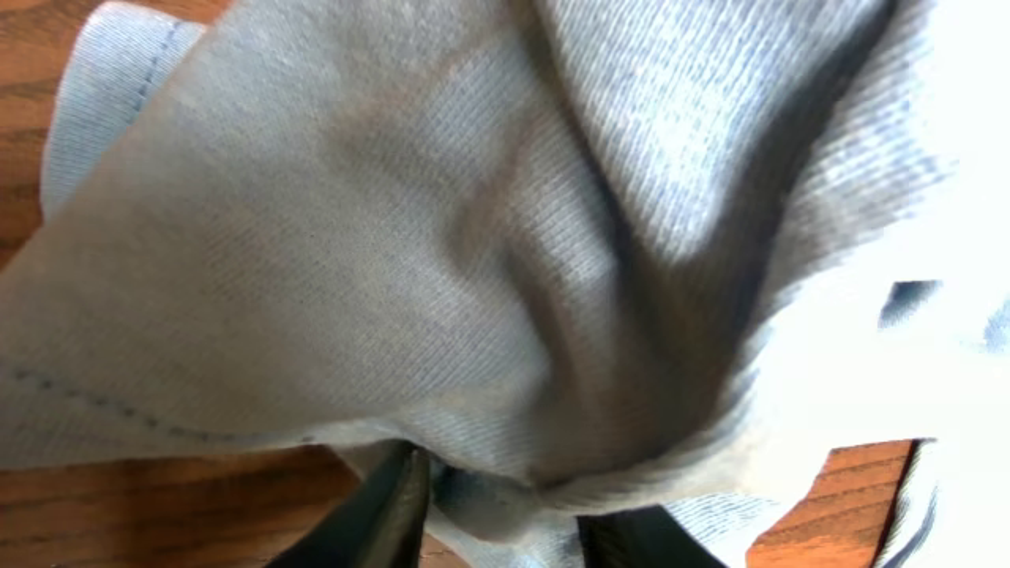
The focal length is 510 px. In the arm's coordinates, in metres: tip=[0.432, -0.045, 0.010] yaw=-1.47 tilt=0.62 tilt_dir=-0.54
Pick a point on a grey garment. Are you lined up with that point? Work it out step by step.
Grey garment: pixel (513, 234)
Spot straight below the gripper: (502, 466)
Error right in the image ≈ -0.007 m (as if seen from straight overhead; perspective puts the point's pixel right of the landing spot)
Error up in the image ≈ 0.041 m
Image right, in the arm's axes = (cos(yaw), sin(yaw)) = (cos(-1.47), sin(-1.47)) = (0.101, -0.995)
Image up, in the arm's axes = (-sin(yaw), cos(yaw)) = (0.995, 0.101)
Move = error right · image right + error up · image up = -0.007 · (0.101, -0.995) + 0.041 · (0.995, 0.101) = (0.040, 0.011) m
Goal = tip + move = (0.432, -0.045) + (0.040, 0.011) = (0.472, -0.034) m
Distance to move = √(0.040² + 0.011²) = 0.041 m
Lined up (within 0.02 m)? 0.041 ≥ 0.02, so no
